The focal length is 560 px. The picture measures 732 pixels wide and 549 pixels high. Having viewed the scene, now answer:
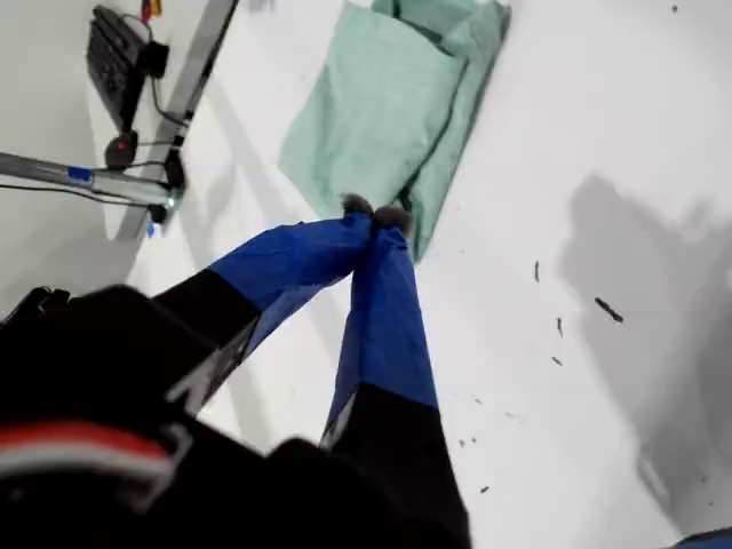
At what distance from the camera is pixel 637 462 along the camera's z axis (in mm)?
238

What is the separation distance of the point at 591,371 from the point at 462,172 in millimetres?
133

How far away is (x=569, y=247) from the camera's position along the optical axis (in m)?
0.27

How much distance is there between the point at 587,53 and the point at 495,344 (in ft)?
0.50

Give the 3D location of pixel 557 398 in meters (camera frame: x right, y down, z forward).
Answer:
(0.093, 0.059, 0.268)

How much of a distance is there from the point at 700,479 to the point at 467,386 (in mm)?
117

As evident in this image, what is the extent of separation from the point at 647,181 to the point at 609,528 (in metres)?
0.15

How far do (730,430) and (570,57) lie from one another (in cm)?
18.4

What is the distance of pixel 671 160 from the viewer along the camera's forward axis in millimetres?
240

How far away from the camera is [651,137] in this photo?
24.7 centimetres

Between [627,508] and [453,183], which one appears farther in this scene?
[453,183]

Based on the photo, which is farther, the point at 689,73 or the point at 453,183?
the point at 453,183

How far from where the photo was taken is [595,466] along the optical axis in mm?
251

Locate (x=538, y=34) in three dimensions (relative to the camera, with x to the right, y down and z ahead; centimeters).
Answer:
(9.2, -12.6, 29.7)

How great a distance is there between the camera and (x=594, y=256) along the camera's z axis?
0.857 ft

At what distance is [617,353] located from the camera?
249mm

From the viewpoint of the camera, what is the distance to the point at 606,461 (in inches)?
9.75

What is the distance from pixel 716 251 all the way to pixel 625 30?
11.1 cm

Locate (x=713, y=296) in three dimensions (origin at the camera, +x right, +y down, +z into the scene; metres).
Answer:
(0.139, 0.009, 0.224)

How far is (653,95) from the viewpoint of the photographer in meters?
0.25
